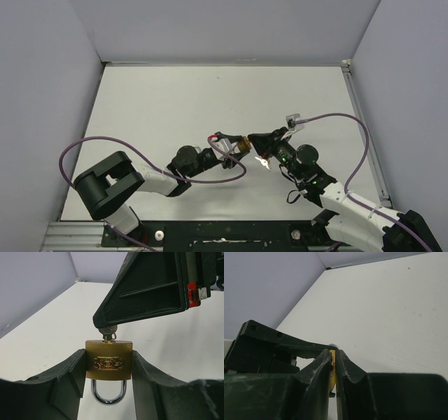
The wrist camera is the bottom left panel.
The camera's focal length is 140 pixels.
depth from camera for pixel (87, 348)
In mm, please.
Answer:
137 mm.
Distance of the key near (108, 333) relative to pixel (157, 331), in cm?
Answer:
27.7 cm.
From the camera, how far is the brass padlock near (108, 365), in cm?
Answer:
13.4 cm.
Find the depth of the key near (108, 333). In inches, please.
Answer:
5.5 in.
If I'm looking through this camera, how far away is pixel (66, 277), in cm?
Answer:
73.2 cm.
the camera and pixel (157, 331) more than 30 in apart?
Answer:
No.
